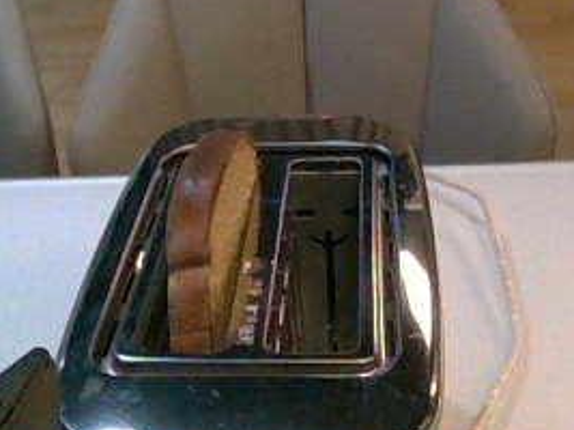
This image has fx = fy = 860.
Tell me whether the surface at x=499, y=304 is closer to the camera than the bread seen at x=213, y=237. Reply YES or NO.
NO

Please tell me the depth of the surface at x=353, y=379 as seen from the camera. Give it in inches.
Roughly 12.3in.

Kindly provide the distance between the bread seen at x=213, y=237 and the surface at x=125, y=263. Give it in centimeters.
Roughly 5.2cm in a straight line.

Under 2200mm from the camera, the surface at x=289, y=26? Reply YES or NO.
YES

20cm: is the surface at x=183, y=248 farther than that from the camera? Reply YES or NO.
YES

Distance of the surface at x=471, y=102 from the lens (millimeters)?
Maybe 880mm.

